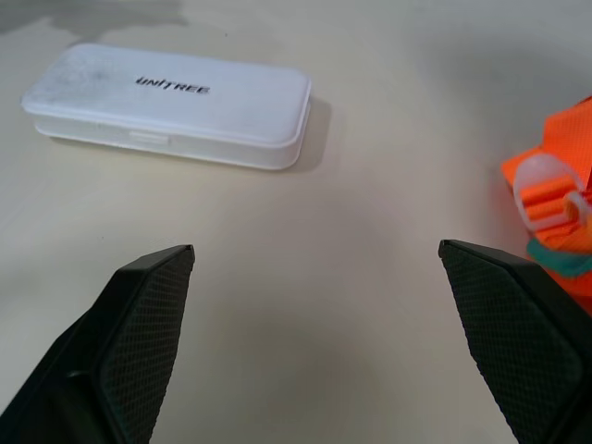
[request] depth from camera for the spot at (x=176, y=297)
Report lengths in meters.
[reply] 0.089
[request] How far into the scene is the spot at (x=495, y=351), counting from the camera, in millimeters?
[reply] 75
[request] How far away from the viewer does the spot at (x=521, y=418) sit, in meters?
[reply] 0.067
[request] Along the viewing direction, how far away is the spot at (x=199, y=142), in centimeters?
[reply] 20.9
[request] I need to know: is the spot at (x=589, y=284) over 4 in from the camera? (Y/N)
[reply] Y.
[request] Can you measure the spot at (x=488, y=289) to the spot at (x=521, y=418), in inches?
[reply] 1.0
